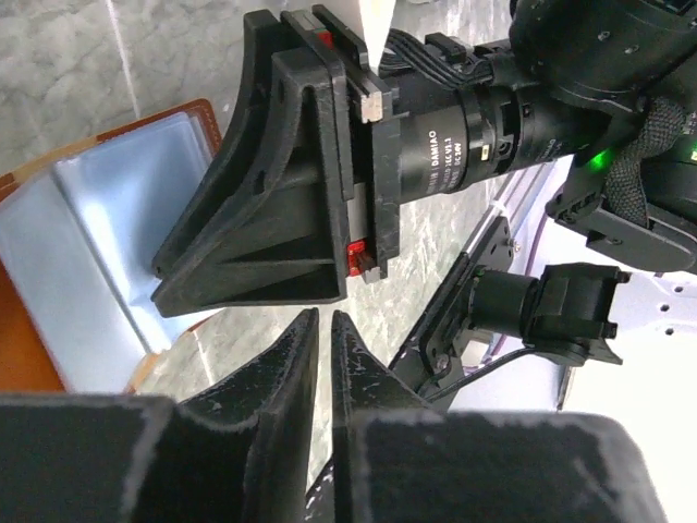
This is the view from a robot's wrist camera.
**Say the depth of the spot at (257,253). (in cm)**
19.1

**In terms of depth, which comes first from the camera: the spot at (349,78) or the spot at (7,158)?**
spot at (349,78)

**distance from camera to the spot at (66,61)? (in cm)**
18.4

